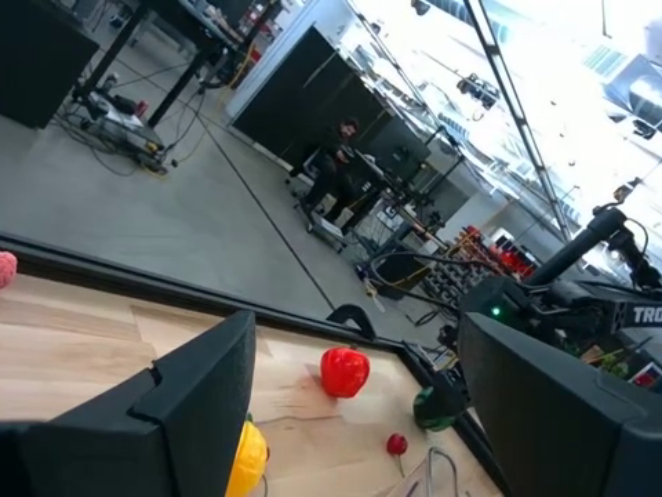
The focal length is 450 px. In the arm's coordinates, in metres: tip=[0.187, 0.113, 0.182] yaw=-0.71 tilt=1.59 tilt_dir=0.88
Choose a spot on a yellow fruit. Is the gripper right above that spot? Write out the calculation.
Yellow fruit: pixel (248, 468)
Spot straight below the gripper: below the image
Error right in the image ≈ 0.066 m
Error up in the image ≈ 0.125 m
Image right, in the arm's axes = (cos(yaw), sin(yaw)) = (cos(-0.71), sin(-0.71)) = (0.758, -0.652)
Image up, in the arm's axes = (-sin(yaw), cos(yaw)) = (0.652, 0.758)
Move = error right × image right + error up × image up = 0.066 × (0.758, -0.652) + 0.125 × (0.652, 0.758) = (0.132, 0.052) m
New position = tip + move = (0.187, 0.113) + (0.132, 0.052) = (0.319, 0.165) m
Distance to move = √(0.132² + 0.052²) = 0.142 m
Lined up (within 0.02 m)? 0.142 ≥ 0.02, so no
